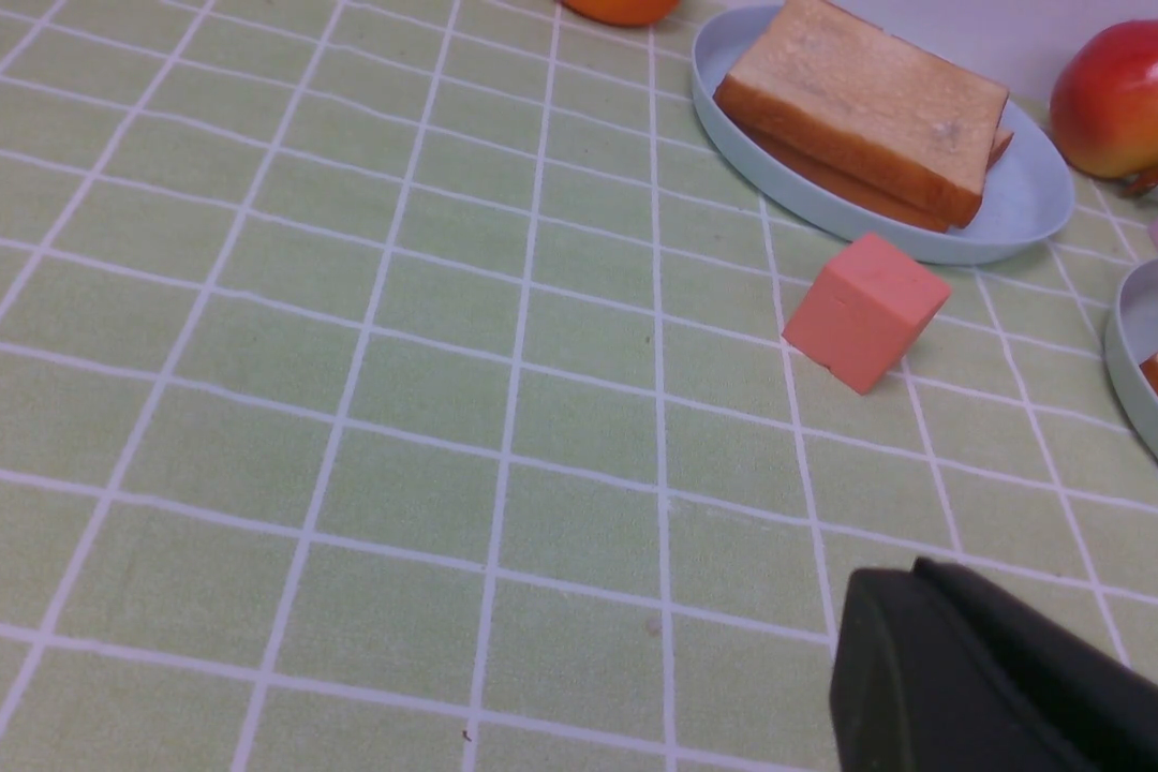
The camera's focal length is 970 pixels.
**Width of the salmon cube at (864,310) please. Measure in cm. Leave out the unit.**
3.6

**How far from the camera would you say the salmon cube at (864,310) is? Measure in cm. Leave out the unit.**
31.1

